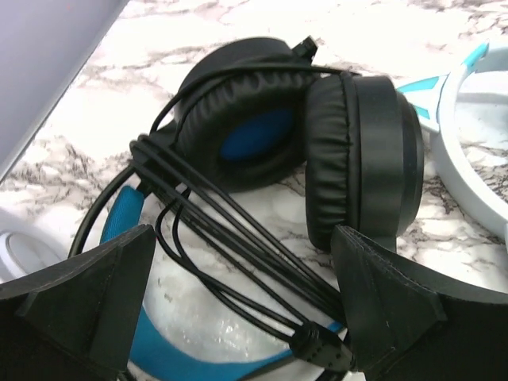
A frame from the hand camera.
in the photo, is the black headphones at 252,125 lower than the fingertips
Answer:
no
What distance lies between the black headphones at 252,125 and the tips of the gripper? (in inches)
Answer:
2.7
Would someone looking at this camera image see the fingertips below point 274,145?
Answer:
yes
